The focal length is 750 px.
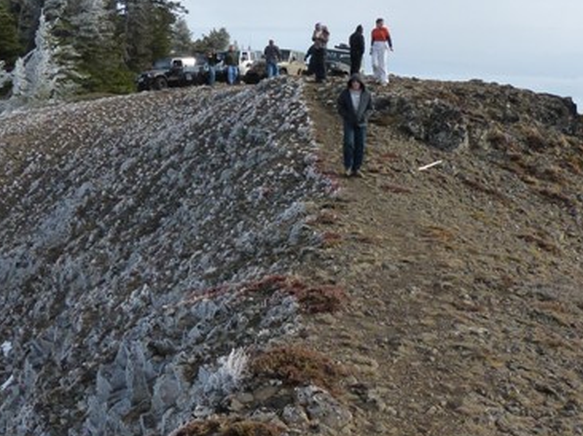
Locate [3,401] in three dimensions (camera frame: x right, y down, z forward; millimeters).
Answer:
(-6815, 4353, 18200)

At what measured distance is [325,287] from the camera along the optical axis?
43.6 feet

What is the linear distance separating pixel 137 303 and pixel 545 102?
17.9m

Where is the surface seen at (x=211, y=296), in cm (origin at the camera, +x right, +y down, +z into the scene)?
(-149, 145, 1408)

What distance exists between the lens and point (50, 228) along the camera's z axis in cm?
2721

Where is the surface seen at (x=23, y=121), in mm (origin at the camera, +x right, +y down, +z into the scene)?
(-14094, -5083, 39784)

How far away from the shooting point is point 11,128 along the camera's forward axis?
3849cm

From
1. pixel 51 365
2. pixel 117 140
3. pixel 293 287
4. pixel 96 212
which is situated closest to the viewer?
pixel 293 287

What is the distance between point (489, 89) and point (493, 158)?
21.0ft

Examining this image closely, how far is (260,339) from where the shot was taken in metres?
11.8

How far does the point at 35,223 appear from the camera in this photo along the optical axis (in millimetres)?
28997

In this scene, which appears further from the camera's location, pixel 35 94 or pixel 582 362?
pixel 35 94

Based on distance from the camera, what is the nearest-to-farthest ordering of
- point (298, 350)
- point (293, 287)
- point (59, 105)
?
1. point (298, 350)
2. point (293, 287)
3. point (59, 105)

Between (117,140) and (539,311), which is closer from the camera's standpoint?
(539,311)

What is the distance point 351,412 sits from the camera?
9.63 metres

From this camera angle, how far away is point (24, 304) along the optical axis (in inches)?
913

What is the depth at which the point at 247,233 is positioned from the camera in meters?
17.6

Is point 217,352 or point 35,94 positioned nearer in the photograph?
point 217,352

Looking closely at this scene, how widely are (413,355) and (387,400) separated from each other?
1.48 meters

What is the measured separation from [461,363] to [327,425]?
2945mm

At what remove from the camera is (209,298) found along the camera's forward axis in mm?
13973

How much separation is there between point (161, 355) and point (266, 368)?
346cm

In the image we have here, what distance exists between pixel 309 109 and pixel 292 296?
13.0 m
